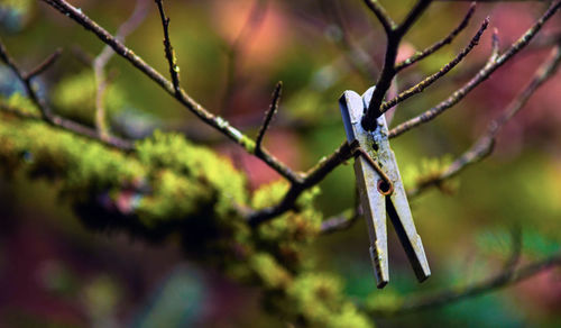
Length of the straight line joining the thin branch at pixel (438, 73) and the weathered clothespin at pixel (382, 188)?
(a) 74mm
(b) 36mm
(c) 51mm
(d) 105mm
c
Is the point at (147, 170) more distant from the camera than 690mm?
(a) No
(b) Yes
a
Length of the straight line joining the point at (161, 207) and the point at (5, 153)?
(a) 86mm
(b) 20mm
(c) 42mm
a
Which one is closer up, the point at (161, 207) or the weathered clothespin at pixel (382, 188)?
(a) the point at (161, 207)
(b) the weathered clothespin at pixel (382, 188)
b
